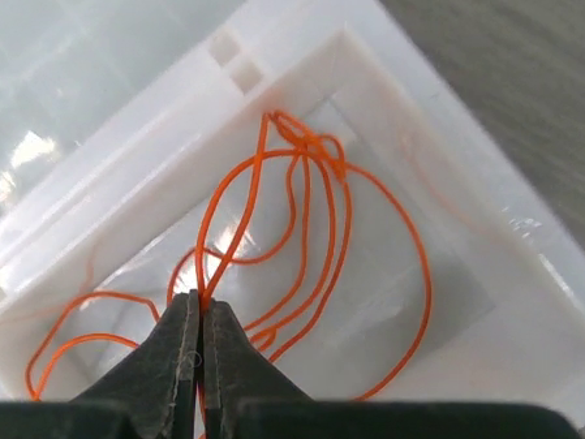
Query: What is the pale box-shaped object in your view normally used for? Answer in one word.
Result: Storage
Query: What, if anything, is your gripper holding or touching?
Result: My gripper's fingertips appear to be pinching a thin orange cord.
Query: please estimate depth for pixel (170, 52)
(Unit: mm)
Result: 221
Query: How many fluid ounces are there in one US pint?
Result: 16 fluid ounces
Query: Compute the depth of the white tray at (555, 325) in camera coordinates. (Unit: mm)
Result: 148
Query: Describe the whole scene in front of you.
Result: I'm looking down into a whitish, translucent plastic container with thin orange cord looped and tangled inside it. My dark gripper fingers reach in from the bottom of the view. A greyish-brown surface is visible outside the container at the upper right.
